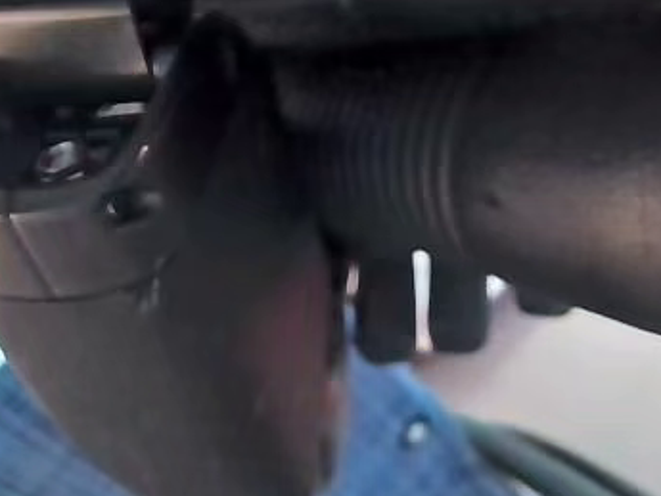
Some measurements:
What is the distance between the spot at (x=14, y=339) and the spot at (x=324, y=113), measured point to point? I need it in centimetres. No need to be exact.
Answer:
About 4 centimetres apart.
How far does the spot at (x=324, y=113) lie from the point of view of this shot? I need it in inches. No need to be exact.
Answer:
It's about 3 inches away.
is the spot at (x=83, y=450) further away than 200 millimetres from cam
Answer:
No
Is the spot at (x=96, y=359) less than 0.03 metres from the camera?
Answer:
No
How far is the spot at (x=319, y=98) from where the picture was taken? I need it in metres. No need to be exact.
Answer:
The camera is 0.07 metres from the spot at (x=319, y=98).
